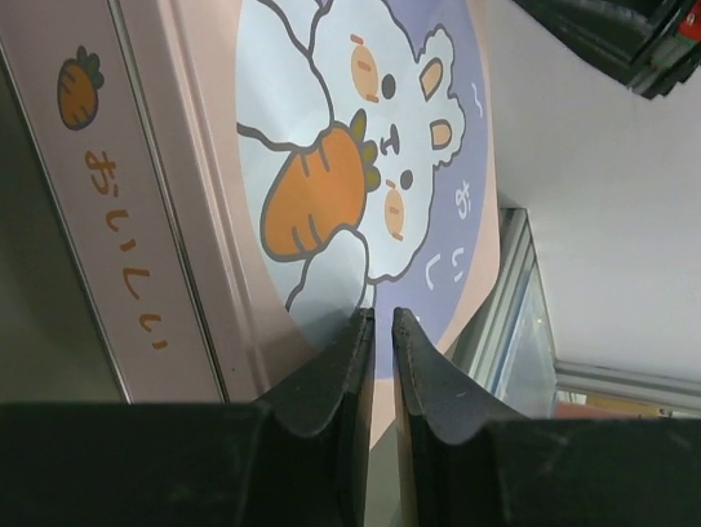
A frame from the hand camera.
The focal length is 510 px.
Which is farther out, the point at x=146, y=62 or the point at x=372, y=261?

the point at x=372, y=261

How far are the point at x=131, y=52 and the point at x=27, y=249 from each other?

6.1 cm

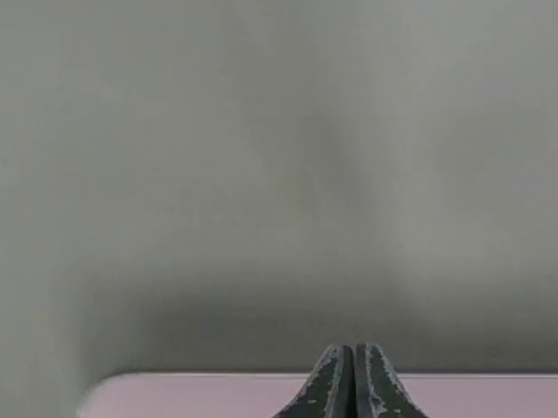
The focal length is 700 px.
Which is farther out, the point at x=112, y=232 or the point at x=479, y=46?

the point at x=112, y=232

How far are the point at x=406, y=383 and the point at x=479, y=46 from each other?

9.2 cm

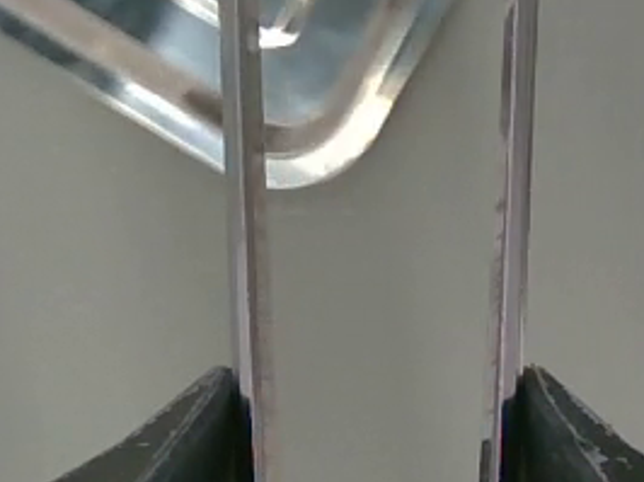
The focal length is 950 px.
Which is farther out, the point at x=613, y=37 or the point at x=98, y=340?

the point at x=98, y=340

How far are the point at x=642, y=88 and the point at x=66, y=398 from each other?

23.7 cm

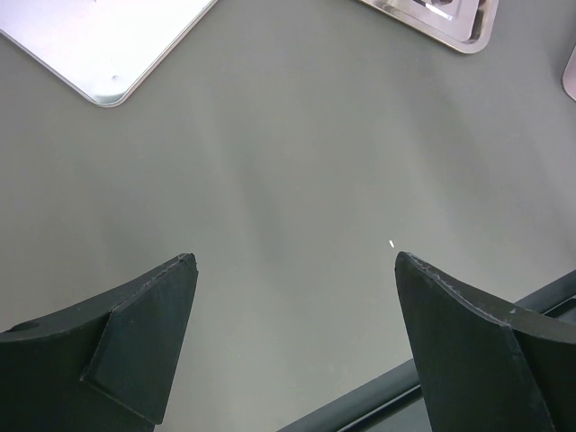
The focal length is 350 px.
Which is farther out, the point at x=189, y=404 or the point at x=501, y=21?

the point at x=501, y=21

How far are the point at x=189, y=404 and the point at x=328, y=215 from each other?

21.2 cm

